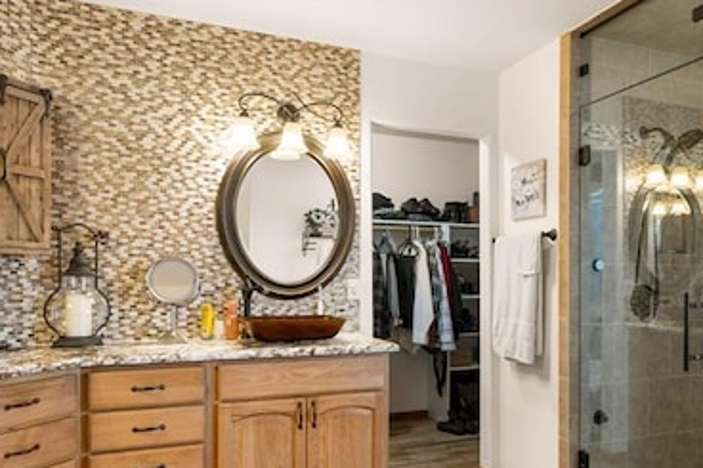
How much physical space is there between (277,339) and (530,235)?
57.0 inches

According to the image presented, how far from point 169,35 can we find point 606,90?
2.16 meters

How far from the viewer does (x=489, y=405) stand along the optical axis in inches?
137

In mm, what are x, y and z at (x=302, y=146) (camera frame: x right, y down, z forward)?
(-234, -434, 3075)

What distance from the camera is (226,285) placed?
304 cm

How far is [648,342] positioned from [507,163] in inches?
52.3

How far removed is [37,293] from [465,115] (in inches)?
95.4

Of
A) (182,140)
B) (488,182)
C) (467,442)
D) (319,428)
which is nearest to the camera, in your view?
(319,428)

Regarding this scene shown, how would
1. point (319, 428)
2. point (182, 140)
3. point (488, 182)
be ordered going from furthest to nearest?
point (488, 182), point (182, 140), point (319, 428)

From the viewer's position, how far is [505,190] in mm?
3512

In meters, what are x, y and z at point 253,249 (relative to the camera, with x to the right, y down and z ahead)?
(-0.49, 0.09, 3.07)

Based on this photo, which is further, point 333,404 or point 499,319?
point 499,319

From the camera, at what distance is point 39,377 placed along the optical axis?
2.17 m

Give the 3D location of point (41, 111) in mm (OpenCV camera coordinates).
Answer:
(-1278, -497, 2647)

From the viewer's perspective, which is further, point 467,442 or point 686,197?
point 467,442

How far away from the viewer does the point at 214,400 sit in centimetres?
246

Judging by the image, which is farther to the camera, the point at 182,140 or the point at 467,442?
the point at 467,442

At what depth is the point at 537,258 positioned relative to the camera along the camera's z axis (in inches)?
122

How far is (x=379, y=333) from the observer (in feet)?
15.3

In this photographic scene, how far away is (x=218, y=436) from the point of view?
2439 mm

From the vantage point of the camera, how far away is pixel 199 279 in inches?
118

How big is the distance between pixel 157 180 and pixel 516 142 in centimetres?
197

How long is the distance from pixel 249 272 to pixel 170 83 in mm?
989
